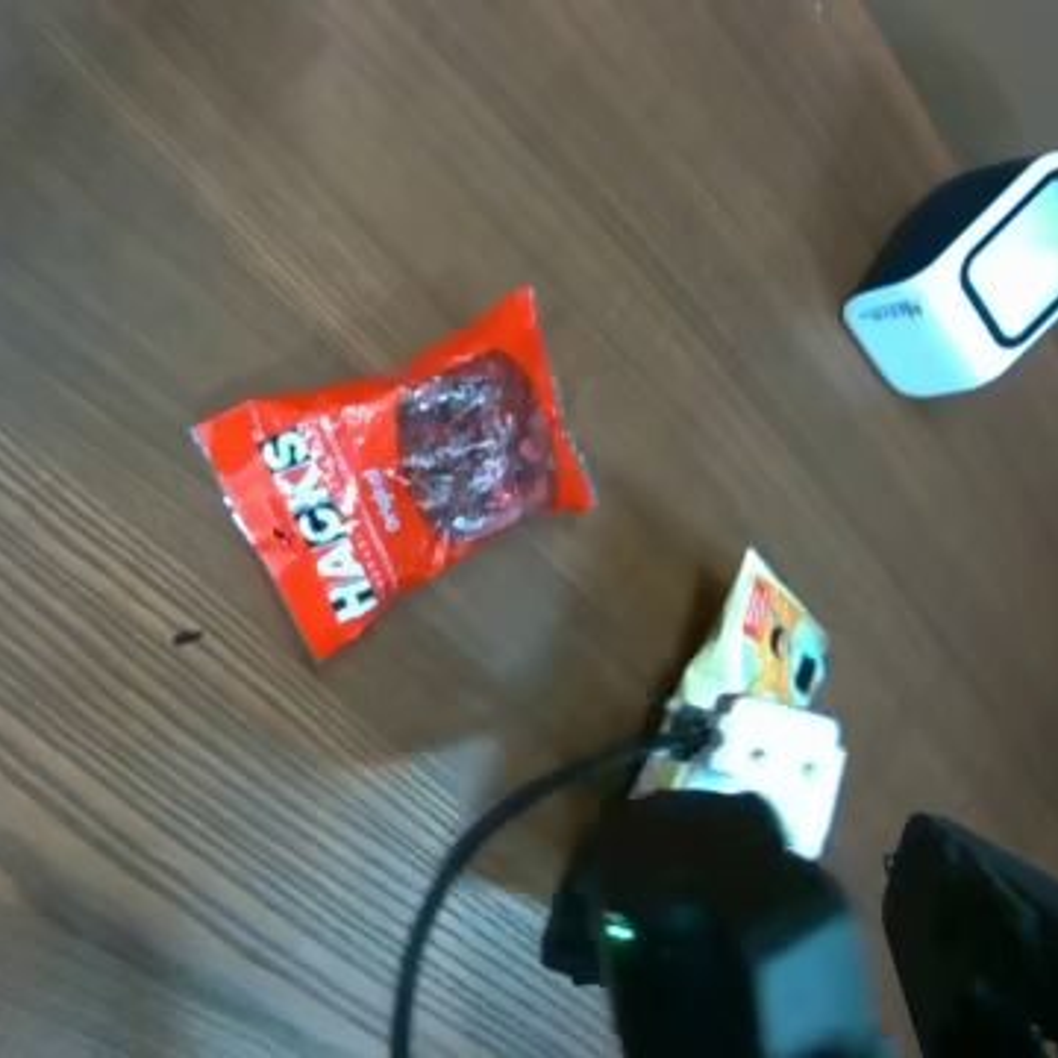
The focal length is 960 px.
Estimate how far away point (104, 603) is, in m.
0.394
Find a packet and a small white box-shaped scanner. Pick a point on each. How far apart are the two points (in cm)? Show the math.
Packet: at (383, 468), depth ~ 41.0 cm
Small white box-shaped scanner: at (994, 254), depth ~ 51.8 cm
Difference in the image plane ~ 35.4 cm
Depth difference = 51.8 - 41.0 = 10.8 cm
Distance = sqrt(difference in the image plane**2 + depth difference**2) = sqrt(35.4**2 + 10.8**2) = 37.0 cm
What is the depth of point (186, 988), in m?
0.425
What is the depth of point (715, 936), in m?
0.233
